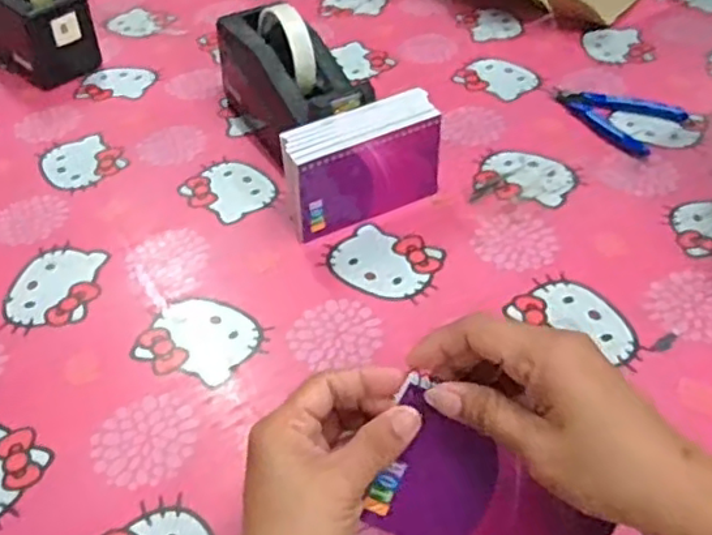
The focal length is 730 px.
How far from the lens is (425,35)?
0.83 meters

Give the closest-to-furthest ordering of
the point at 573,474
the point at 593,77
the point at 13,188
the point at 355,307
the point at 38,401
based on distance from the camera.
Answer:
the point at 573,474 → the point at 38,401 → the point at 355,307 → the point at 13,188 → the point at 593,77

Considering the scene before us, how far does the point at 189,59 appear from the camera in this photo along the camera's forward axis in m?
0.81

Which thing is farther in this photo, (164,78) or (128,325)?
(164,78)

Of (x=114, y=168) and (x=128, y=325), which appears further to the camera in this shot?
(x=114, y=168)

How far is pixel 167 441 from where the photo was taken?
18.29 inches

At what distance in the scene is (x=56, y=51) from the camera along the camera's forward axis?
2.424 ft

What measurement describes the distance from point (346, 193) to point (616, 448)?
0.37 metres

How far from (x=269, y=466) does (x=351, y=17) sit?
25.78 inches

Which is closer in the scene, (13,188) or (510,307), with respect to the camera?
(510,307)

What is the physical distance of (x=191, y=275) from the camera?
0.56m

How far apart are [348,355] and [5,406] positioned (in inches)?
9.24

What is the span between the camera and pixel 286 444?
34.8cm

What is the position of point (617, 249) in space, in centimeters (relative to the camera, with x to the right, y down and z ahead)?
(20.1, -1.6, 58.8)

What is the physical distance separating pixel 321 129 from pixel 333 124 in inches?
0.46

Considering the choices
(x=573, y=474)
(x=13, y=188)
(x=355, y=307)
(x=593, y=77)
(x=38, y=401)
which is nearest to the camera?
(x=573, y=474)

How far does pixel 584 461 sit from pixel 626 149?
428mm

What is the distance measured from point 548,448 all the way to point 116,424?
28.2cm

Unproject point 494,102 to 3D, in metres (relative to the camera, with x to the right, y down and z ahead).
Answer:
(0.138, -0.167, 0.733)

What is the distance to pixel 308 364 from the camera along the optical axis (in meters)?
0.51

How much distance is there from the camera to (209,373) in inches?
19.65

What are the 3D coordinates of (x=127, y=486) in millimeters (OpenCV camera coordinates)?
(-140, 131, 443)

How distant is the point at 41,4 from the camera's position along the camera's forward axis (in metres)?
0.72
